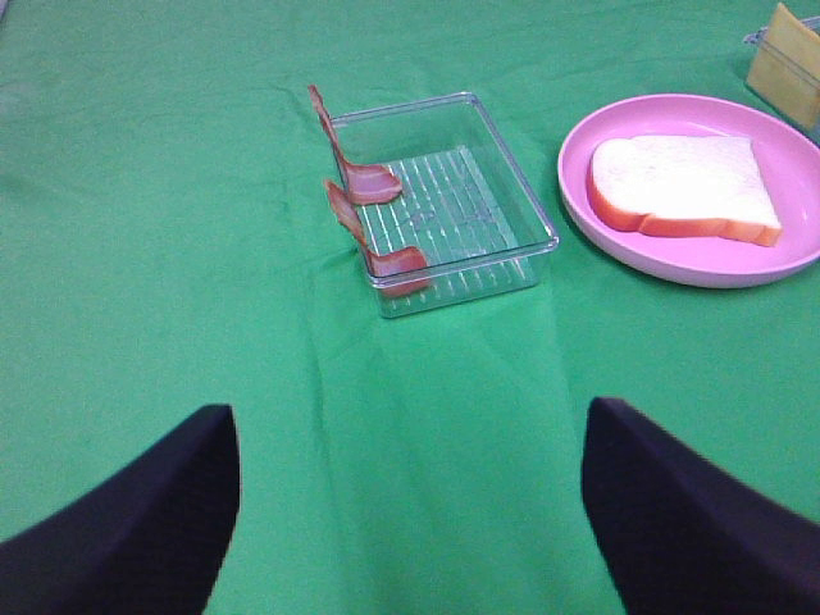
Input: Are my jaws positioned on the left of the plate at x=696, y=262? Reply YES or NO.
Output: YES
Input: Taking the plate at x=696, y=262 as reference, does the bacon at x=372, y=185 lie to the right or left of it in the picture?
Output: left
